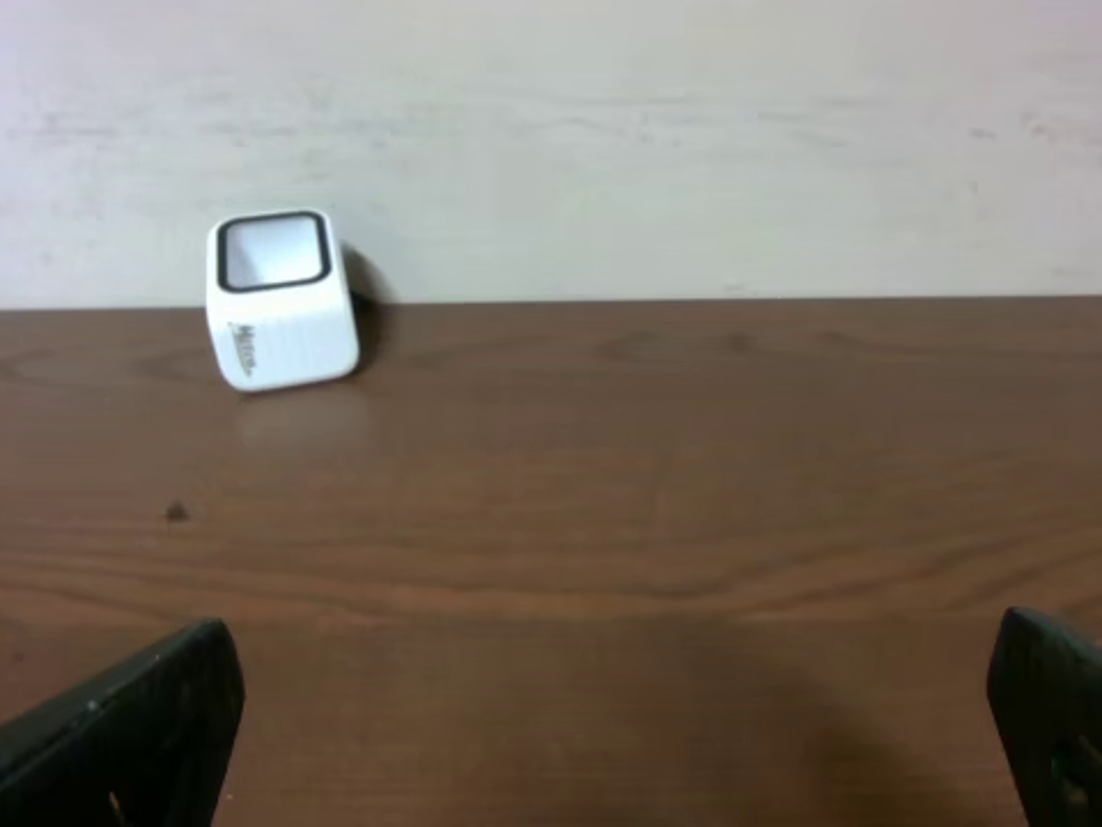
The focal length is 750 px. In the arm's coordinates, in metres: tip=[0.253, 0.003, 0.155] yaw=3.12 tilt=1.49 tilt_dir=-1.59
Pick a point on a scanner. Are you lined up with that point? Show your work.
Scanner: pixel (283, 302)
Spot straight below the gripper: below the picture
Gap right in the picture: about -0.213 m
Gap up in the picture: about 0.380 m
Picture right, in the arm's axes = (cos(yaw), sin(yaw)) = (cos(3.12), sin(3.12)) = (-1.000, 0.022)
Picture up, in the arm's axes = (-sin(yaw), cos(yaw)) = (-0.022, -1.000)
Move = gap right * picture right + gap up * picture up = -0.213 * (-1.000, 0.022) + 0.380 * (-0.022, -1.000) = (0.205, -0.385) m
Goal = tip + move = (0.253, 0.003) + (0.205, -0.385) = (0.458, -0.382) m
Length of the move = sqrt(0.205^2 + (-0.385)^2) = 0.436 m
Lined up (within 0.02 m)? 0.436 >= 0.02, so no
